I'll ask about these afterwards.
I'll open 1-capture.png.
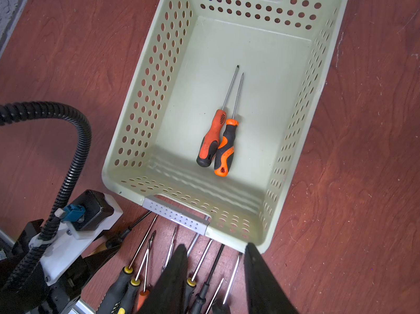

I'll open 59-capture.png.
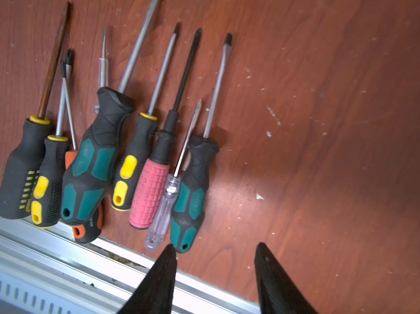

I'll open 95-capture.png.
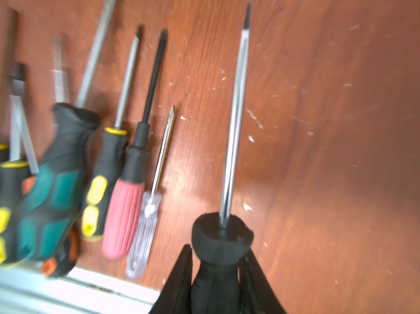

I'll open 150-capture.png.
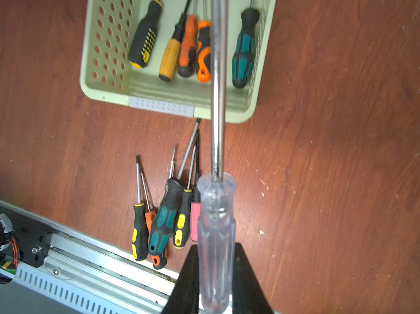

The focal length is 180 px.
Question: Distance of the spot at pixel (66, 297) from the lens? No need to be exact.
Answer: I'd say 34 cm.

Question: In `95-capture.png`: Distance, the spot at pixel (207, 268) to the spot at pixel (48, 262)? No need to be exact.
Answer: Approximately 16 cm.

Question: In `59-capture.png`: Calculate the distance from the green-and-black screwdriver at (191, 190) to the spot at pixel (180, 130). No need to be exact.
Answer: About 5 cm.

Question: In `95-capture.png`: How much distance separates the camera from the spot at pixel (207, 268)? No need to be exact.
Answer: I'd say 7 cm.

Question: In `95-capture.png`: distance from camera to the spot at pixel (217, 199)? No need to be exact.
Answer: 15 cm from the camera.

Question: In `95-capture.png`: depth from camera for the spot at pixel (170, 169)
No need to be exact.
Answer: Approximately 15 cm.

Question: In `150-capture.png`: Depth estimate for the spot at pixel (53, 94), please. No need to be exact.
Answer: Depth: 33 cm.

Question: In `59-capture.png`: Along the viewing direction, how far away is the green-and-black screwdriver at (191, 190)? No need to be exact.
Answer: Its depth is about 15 cm.

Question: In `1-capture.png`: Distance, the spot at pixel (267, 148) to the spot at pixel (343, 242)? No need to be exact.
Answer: Roughly 16 cm in a straight line.

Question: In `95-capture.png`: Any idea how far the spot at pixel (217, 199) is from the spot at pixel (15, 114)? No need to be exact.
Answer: It's about 17 cm.

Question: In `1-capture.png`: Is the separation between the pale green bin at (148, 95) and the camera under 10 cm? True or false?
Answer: False

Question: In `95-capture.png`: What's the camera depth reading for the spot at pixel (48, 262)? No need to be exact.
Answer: Depth: 15 cm.

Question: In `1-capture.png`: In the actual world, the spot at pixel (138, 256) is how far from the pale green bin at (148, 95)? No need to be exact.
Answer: About 24 cm.

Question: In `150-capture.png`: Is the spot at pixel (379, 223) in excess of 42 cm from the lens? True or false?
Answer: False

